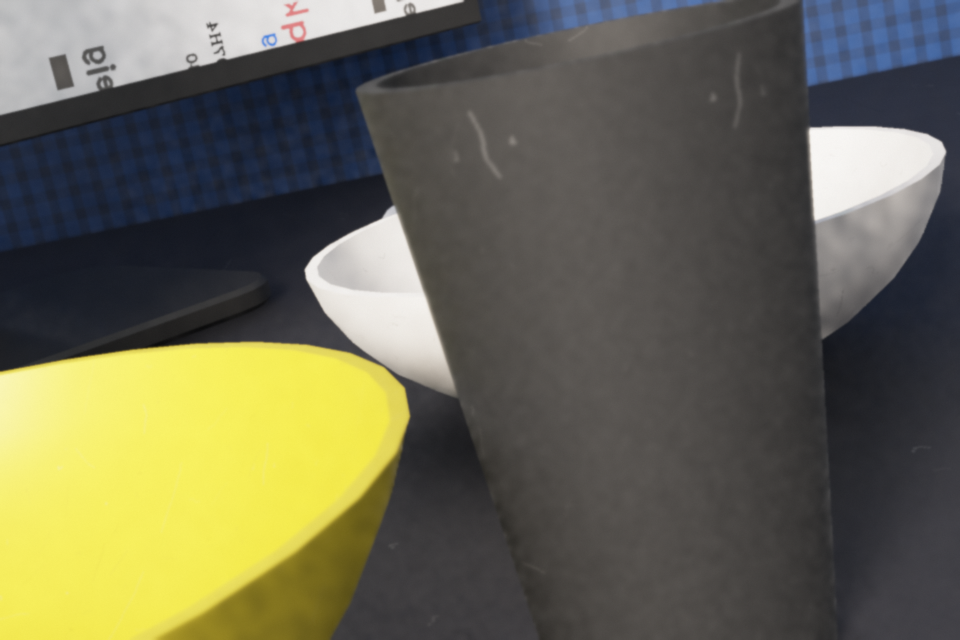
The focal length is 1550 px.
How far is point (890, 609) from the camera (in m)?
0.25
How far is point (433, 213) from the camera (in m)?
0.21
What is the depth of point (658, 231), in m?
0.20
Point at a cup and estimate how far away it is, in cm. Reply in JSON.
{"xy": [632, 312], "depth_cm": 20.8}
